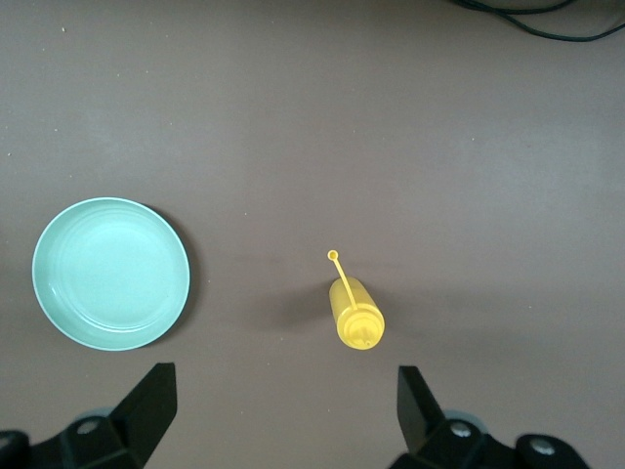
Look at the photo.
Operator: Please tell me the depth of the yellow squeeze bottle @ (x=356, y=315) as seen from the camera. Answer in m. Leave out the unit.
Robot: 0.364
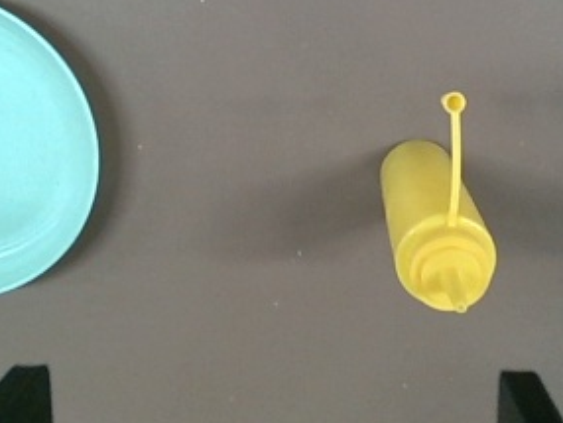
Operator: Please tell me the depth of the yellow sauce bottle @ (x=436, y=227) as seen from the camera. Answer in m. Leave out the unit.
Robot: 0.353
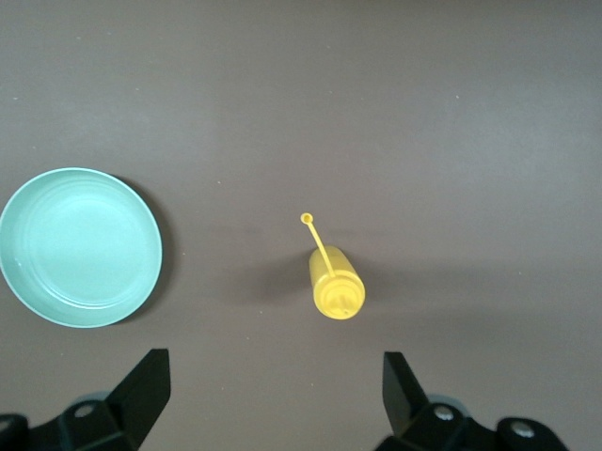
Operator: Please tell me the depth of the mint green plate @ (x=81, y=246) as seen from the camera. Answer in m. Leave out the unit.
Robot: 0.460
